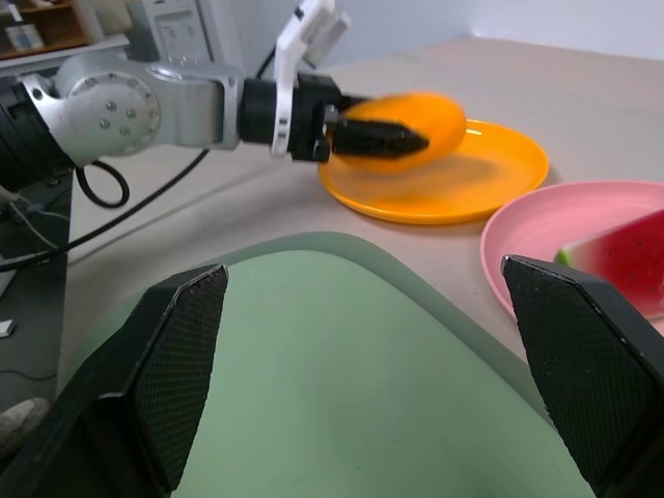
3D dist the mango near (416, 122) to the point at (194, 140) = 17.5 centimetres
the point at (535, 300) z-depth = 8.7 centimetres
the mango near (416, 122) z-depth = 33.2 centimetres
depth reading for the point at (194, 140) = 30.2 centimetres
